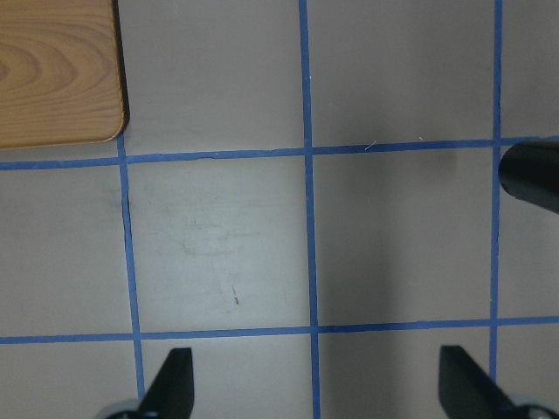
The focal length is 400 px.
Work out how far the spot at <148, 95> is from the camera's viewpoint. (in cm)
51.4 centimetres
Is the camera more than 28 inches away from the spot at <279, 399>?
no
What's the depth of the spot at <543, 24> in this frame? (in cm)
49.9 centimetres
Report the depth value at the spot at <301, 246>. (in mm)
532 millimetres
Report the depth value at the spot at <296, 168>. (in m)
0.521 metres
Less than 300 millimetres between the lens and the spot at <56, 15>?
no
